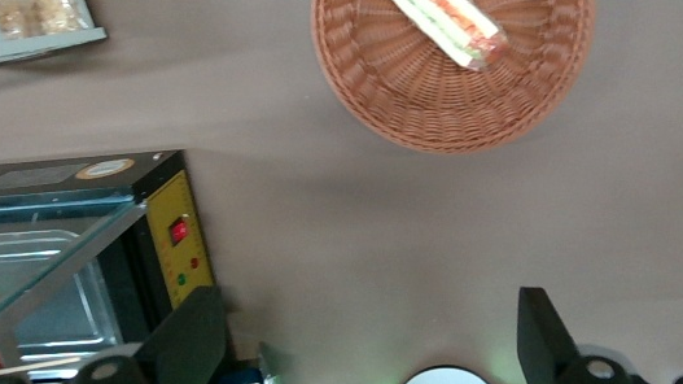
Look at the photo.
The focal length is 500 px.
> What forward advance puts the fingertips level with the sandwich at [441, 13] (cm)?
33.9 centimetres in the pointing direction.
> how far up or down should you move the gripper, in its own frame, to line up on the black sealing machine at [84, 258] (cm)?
Move 10.5 centimetres down.
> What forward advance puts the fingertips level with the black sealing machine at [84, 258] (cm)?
27.0 centimetres in the pointing direction.
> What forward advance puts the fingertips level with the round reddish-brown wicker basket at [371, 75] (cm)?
43.7 centimetres in the pointing direction.
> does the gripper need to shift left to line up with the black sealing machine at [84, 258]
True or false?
true
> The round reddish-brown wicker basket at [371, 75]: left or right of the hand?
Going by the photo, left.
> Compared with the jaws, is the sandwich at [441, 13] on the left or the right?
Right, that's it.
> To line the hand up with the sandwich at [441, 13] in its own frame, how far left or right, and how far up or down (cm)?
Move the gripper 4.2 centimetres right and 11.2 centimetres up.
